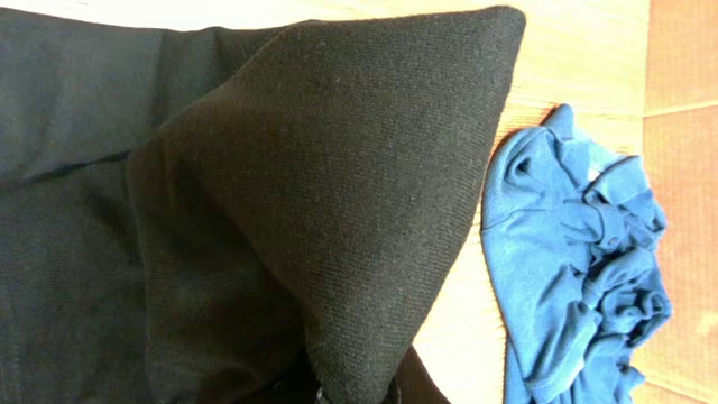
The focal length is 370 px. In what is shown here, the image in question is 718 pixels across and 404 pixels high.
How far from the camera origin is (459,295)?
1.120 feet

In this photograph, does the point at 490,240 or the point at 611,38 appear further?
the point at 611,38

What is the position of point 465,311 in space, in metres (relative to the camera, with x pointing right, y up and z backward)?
(0.104, -0.106, -0.347)

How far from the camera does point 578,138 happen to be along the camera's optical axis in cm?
41.5

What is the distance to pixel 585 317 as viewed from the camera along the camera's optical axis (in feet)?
1.350

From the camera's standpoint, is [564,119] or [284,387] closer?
[284,387]

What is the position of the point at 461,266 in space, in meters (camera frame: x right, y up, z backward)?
(0.099, -0.062, -0.341)

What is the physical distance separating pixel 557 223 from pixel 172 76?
40.1cm

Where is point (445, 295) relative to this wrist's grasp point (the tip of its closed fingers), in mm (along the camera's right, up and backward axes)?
(83, -52, -238)

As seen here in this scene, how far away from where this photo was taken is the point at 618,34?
0.464 meters

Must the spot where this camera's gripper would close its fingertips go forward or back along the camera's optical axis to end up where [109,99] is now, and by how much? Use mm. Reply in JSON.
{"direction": "forward", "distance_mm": 95}

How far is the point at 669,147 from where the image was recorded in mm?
499

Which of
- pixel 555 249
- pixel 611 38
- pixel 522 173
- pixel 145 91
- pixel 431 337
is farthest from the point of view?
pixel 611 38

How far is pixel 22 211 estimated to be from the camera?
0.180 m

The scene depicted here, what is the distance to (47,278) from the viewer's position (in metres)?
0.186

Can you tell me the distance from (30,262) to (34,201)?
31mm

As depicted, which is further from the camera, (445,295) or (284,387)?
(445,295)

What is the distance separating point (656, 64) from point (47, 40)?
66.5 centimetres

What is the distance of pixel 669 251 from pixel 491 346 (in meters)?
0.342

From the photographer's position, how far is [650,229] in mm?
499

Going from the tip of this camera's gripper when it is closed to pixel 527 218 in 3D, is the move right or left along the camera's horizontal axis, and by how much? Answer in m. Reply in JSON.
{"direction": "right", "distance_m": 0.179}

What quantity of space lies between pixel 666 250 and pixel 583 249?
0.175 m

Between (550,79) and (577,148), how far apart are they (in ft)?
0.271

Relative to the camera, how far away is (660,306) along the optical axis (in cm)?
50.0

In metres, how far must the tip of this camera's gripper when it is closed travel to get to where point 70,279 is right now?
0.180

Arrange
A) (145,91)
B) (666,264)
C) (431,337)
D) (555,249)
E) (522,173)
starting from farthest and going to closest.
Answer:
(666,264)
(555,249)
(522,173)
(431,337)
(145,91)

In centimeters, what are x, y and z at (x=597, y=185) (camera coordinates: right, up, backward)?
(29.3, 1.8, -43.8)
